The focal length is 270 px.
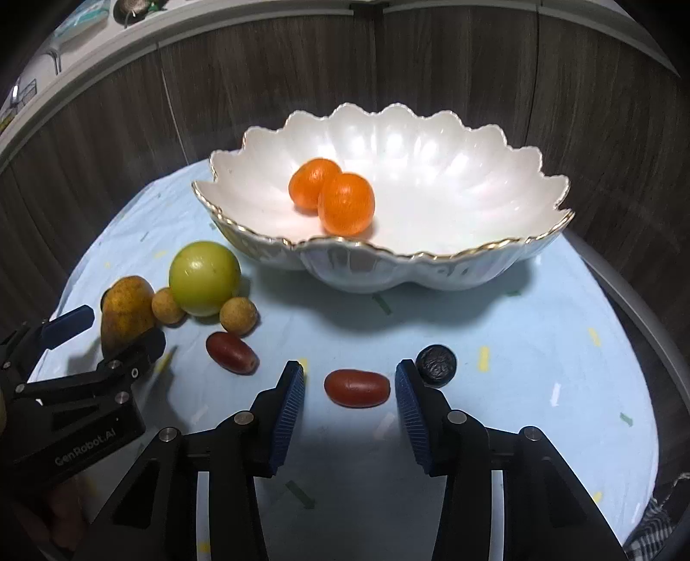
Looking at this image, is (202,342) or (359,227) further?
(359,227)

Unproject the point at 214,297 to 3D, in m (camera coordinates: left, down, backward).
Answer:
(0.079, 0.001, -0.143)

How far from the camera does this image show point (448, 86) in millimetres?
332

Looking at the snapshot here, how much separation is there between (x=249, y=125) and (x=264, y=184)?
334 mm

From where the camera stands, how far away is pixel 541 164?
161mm

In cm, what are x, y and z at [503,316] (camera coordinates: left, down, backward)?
(-9.6, 1.2, -14.4)

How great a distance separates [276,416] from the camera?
0.080 m

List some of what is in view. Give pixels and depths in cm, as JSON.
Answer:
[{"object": "small red oval fruit", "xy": [357, 387], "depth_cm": 11.5}, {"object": "white scalloped bowl", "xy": [475, 268], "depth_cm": 9.8}, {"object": "dark wrinkled fruit", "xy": [437, 365], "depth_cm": 12.1}]

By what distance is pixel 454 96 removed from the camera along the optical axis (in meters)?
0.335

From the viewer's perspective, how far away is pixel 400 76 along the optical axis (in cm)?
40.5

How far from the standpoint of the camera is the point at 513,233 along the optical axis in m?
0.156

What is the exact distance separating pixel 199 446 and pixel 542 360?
0.170 meters

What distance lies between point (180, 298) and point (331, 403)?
10.9 cm

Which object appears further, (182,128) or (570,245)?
(182,128)

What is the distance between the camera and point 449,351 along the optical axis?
125 millimetres

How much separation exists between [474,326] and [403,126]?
0.254 metres

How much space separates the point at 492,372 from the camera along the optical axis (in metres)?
0.123

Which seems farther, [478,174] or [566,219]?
[478,174]
